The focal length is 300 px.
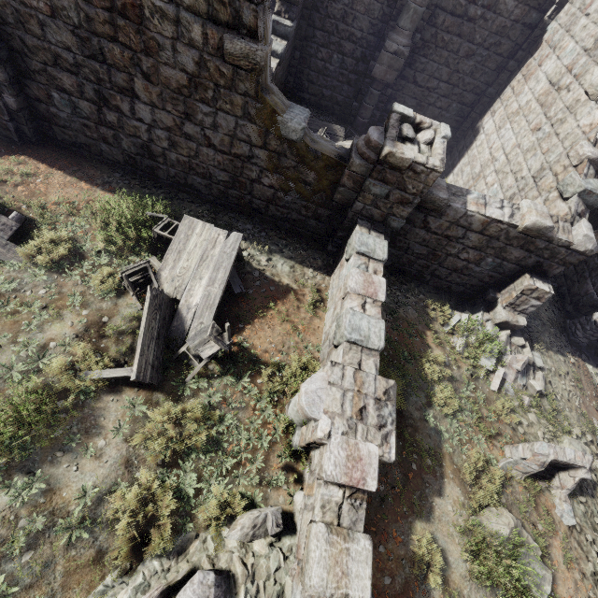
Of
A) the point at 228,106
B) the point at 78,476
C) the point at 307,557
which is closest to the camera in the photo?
the point at 307,557

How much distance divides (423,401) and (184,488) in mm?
5283

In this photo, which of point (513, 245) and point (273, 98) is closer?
point (273, 98)

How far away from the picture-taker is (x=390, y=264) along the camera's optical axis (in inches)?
356

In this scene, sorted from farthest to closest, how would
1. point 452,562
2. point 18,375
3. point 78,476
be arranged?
point 452,562 → point 18,375 → point 78,476

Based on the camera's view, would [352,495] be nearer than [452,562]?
Yes

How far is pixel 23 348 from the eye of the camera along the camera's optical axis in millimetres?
5090

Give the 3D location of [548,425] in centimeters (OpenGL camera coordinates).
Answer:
(642, -325, -768)

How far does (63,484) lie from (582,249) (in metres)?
11.4

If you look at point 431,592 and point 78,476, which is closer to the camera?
point 78,476

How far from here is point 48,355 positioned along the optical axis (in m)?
5.13

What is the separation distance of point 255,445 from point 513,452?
5812mm

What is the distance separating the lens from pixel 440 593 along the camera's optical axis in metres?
4.97

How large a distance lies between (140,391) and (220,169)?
549cm

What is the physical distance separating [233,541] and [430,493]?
3.83 metres

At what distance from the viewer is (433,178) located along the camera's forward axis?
20.8ft

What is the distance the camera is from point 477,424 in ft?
22.9

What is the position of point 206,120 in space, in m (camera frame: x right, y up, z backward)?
(-2.04, 3.97, -6.64)

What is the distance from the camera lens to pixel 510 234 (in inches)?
293

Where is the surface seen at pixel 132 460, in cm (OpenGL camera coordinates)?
(-262, -253, -469)

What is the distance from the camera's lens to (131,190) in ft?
25.8

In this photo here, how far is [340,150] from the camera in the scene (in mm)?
6953

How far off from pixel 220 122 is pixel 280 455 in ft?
22.9
